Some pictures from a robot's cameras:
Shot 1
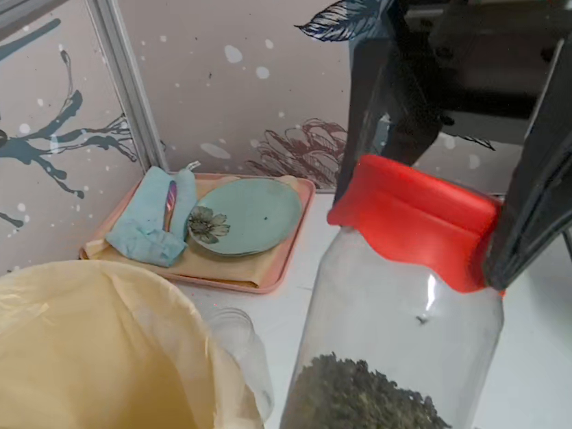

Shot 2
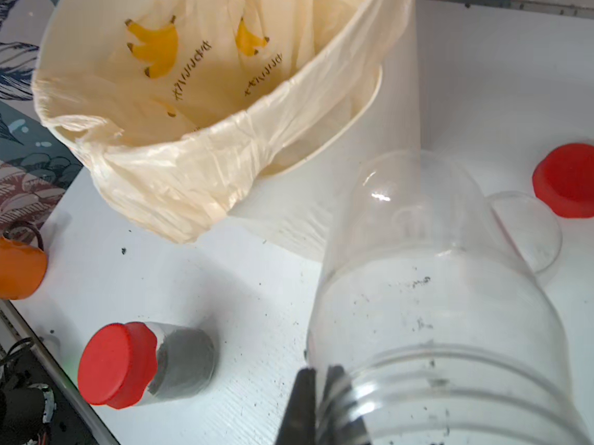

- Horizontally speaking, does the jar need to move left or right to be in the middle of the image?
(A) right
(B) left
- (A)
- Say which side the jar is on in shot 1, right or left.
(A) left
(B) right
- (B)
